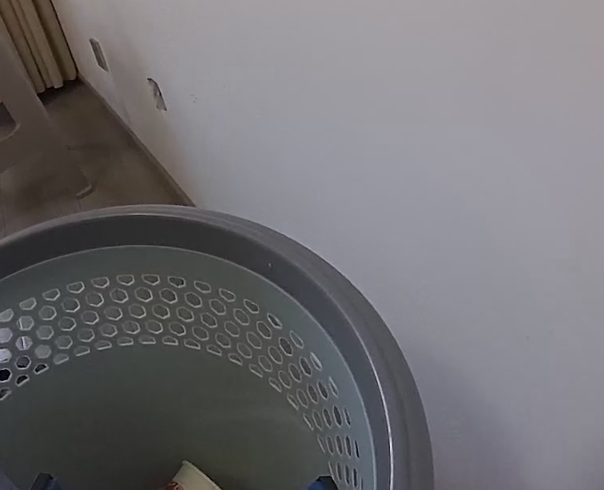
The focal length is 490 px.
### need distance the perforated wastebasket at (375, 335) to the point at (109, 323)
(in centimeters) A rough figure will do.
about 17 cm

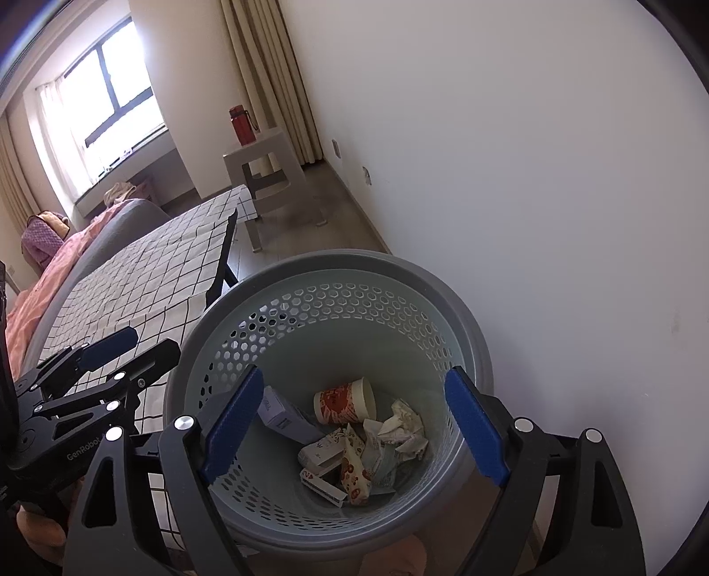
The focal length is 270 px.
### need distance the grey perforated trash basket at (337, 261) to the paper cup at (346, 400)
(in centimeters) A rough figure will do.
about 20 cm

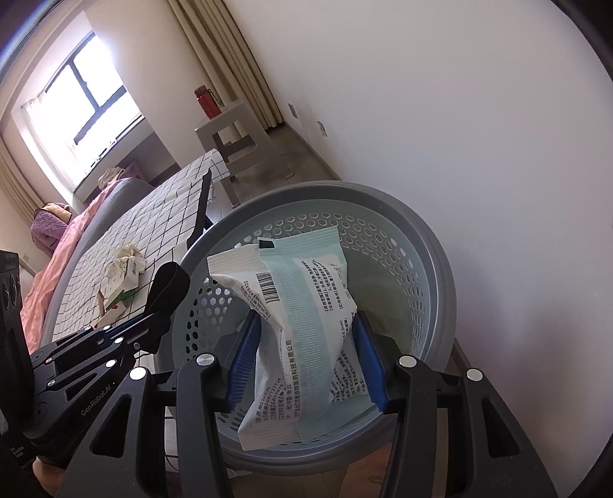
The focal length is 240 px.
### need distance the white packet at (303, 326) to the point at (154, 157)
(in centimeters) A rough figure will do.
about 278 cm

